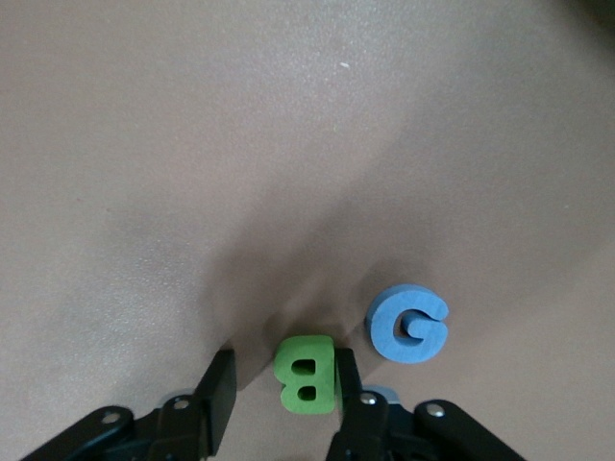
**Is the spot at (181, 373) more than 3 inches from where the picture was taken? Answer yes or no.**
yes

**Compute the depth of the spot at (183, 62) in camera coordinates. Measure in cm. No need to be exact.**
Looks like 13 centimetres.

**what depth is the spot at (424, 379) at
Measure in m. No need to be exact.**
The depth is 0.16 metres.

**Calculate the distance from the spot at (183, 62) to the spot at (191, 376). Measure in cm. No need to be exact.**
Around 13 centimetres, point to point.

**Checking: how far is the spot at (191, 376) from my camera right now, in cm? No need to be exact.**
I'd say 16 centimetres.

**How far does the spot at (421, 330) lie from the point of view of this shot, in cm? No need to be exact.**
I'd estimate 15 centimetres.

